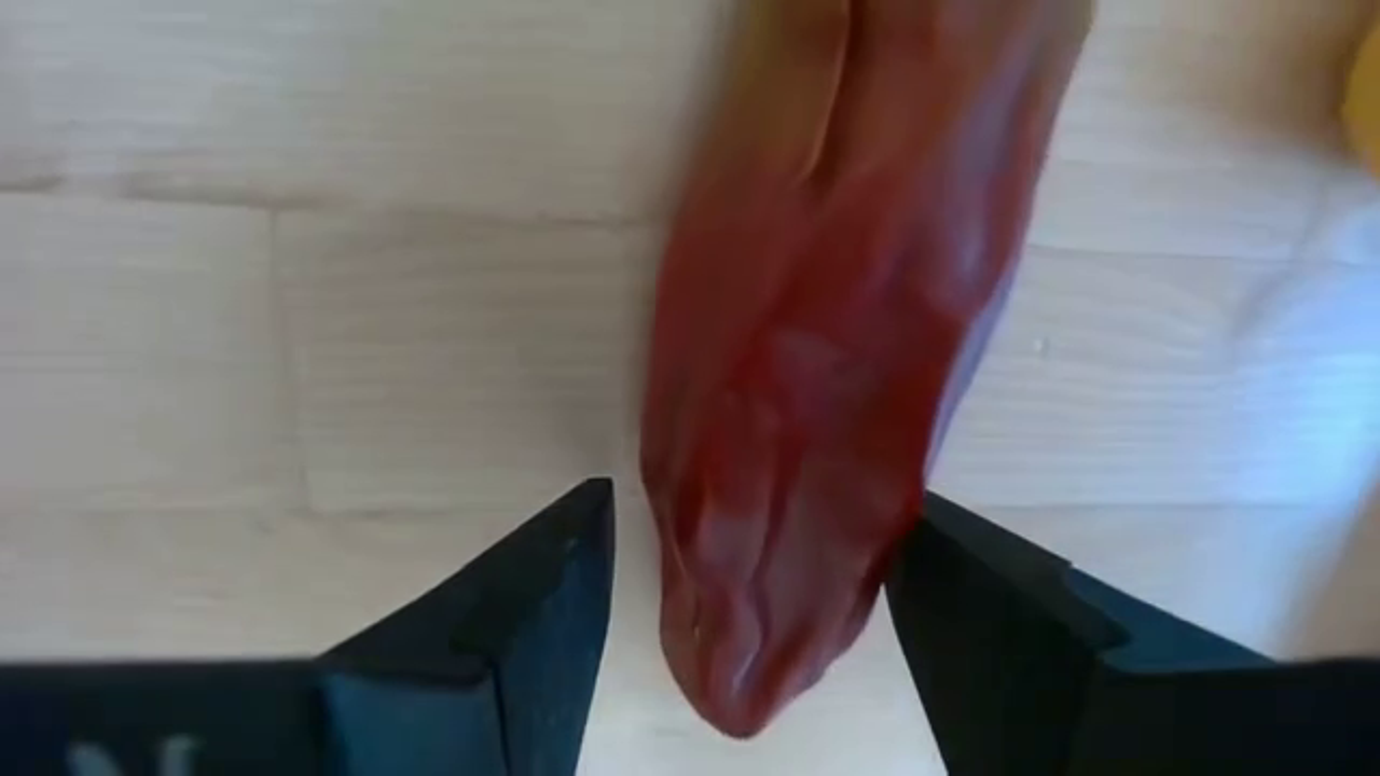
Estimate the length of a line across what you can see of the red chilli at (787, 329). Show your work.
Real size ≈ 4.2 cm
Opposite edges: (658, 290), (961, 383)
Apparent size = √((961 - 658)² + (383 - 290)²) = 317 px
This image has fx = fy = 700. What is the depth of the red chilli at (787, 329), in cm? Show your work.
Distance from the camera = focal length · real size / apparent size = 700 · 4.2 / 317 = 9.3 cm
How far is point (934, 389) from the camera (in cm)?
8.7
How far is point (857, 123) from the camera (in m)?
0.08
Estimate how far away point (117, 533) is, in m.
0.11
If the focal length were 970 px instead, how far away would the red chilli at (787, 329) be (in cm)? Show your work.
Distance from the camera = focal length · real size / apparent size = 970 · 4.2 / 317 = 12.9 cm
